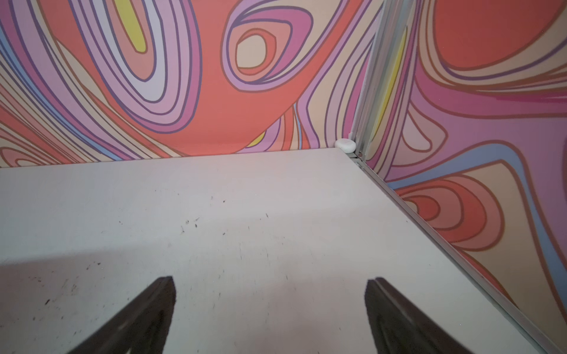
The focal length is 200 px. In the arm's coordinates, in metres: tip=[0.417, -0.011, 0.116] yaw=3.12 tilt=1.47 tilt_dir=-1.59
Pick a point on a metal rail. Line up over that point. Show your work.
Metal rail: at (458, 257)
Where the gripper would land: below the image
Error right in the image ~ 0.255 m
Error up in the image ~ 0.124 m
Image right, in the arm's axes = (cos(yaw), sin(yaw)) = (cos(3.12), sin(3.12)) = (-1.000, 0.022)
Image up, in the arm's axes = (-sin(yaw), cos(yaw)) = (-0.022, -1.000)
Move = error right * image right + error up * image up = 0.255 * (-1.000, 0.022) + 0.124 * (-0.022, -1.000) = (-0.258, -0.118) m
Target = tip + move = (0.417, -0.011) + (-0.258, -0.118) = (0.159, -0.129) m
Length of the move = sqrt((-0.258)**2 + (-0.118)**2) = 0.284 m
Lined up already (within 0.02 m)? 0.284 >= 0.02, so no
